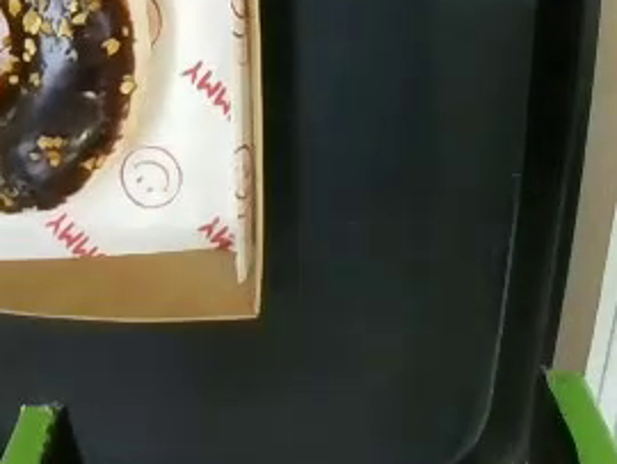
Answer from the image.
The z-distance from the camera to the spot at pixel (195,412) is 26.2 cm.
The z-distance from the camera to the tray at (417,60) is 21.3 cm.
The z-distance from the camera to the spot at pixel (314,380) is 25.3 cm.
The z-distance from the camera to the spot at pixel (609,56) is 20.3 cm.
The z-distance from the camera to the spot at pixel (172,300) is 22.2 cm.
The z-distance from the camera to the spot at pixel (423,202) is 22.8 cm.
